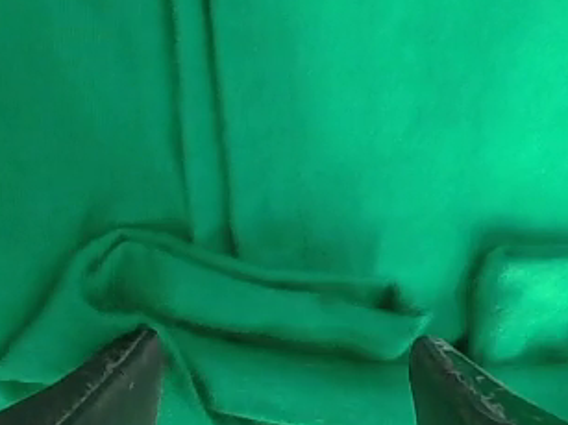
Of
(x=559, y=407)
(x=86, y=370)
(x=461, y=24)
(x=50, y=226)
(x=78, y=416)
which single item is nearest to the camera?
(x=78, y=416)

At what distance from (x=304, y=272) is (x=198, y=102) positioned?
0.05 m

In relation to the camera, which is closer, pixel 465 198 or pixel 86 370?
pixel 86 370

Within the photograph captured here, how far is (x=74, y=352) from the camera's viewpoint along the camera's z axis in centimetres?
14.2

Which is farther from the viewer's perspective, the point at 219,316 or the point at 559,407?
the point at 559,407

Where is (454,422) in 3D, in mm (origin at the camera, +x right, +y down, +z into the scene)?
(26, 32, 107)

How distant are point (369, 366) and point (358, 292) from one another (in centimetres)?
1.8

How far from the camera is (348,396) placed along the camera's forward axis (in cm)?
16.3

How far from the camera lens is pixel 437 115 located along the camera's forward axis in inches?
6.52

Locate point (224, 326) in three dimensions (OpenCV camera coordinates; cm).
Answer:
(-1.3, 2.5, 15.6)

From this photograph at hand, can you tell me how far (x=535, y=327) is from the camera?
19.1 centimetres

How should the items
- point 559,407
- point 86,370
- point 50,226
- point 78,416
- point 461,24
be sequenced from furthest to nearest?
point 559,407 > point 461,24 > point 50,226 > point 86,370 > point 78,416

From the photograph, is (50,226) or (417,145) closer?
(50,226)

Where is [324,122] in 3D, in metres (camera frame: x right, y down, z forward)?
(0.009, -0.019, 0.154)

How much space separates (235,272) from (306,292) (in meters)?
0.02

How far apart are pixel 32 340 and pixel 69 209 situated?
27mm

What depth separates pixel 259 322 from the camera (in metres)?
0.16

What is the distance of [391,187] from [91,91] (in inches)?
2.80

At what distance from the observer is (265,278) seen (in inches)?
6.22

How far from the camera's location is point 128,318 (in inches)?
5.68

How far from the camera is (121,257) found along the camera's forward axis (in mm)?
144

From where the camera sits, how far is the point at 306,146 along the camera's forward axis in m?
0.15

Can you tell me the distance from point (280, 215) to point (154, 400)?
4.7cm
